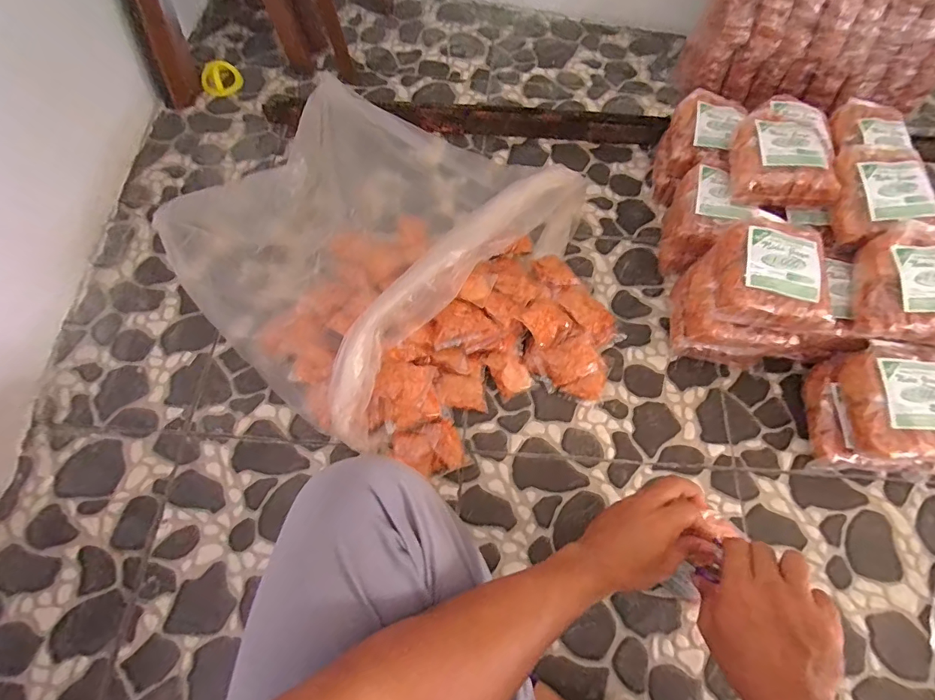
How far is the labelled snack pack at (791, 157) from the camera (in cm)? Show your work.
Endpoints: (728, 157), (833, 157)
True size ≈ 16.1 cm
Apparent size = 833 − 728 = 105 px
Focal length ≈ 450 px
Depth = focal length × true size ÷ apparent size = 450 × 16.1 ÷ 105 = 69.0 cm
